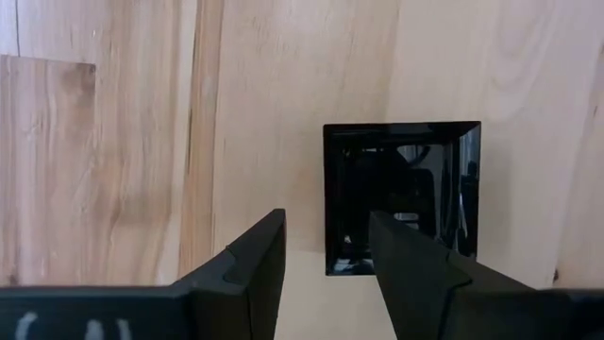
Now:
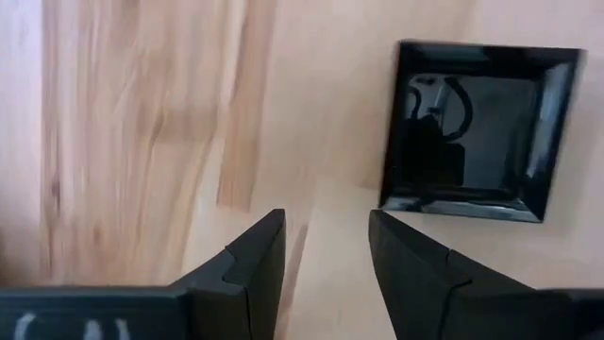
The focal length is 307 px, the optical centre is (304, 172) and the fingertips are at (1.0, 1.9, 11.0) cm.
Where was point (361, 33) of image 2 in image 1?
[293, 120]
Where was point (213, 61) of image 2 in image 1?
[164, 150]
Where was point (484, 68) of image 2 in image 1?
[402, 139]
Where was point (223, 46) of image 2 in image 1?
[173, 137]
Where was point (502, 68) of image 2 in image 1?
[419, 138]
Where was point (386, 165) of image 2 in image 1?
[327, 228]
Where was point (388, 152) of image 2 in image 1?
[327, 216]
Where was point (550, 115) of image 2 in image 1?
[468, 172]
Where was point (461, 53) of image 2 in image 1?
[379, 130]
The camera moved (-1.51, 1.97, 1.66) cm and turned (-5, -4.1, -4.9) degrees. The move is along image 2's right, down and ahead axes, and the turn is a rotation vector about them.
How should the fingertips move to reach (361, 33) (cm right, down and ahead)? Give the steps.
In image 1: (293, 120)
Lens distortion: small
With the camera's turn undone = (293, 120) rotated by (5, 4.1, 4.9) degrees = (321, 92)
Disparity in y = 92 - 33 = 59 px
Pixels from centre = 92 - 172 = -80 px
Depth = (focal length × move down - pixels from centre × move ahead) / disparity = (307 × 1.97 - (-80) × 1.66) / 59 = (604.79 - (-132.8)) / 59 = 737.59 / 59 = 12.5 cm
Right of the camera = (x - centre x) × depth / focal length = (361 - 304) × 12.5 / 307 = 2.3 cm
Down from the camera = (y - centre y) × depth / focal length = (33 - 172) × 12.5 / 307 = -5.7 cm
From the fingertips = (right, down, depth) - fingertips = (2.3, -5.7, 12.5) - (1.0, 1.9, 11.0) = (1.3, -7.6, 1.5) cm
Would the fingertips close on that exact spot? no
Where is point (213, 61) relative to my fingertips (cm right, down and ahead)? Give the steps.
In image 1: (164, 150)
Lens distortion: small
With the camera's turn undone = (164, 150) rotated by (5, 4.1, 4.9) degrees = (192, 113)
Disparity in y = 113 - 61 = 52 px
Pixels from centre = 113 - 172 = -59 px
Depth = (focal length × move down - pixels from centre × move ahead) / disparity = (307 × 1.97 - (-59) × 1.66) / 52 = (604.79 - (-97.94)) / 52 = 702.73 / 52 = 13.5 cm
Right of the camera = (x - centre x) × depth / focal length = (213 - 304) × 13.5 / 307 = -4.0 cm
Down from the camera = (y - centre y) × depth / focal length = (61 - 172) × 13.5 / 307 = -4.9 cm
From the fingertips = (right, down, depth) - fingertips = (-4.0, -4.9, 13.5) - (1.0, 1.9, 11.0) = (-5.0, -6.8, 2.5) cm
Would the fingertips close on that exact spot? no
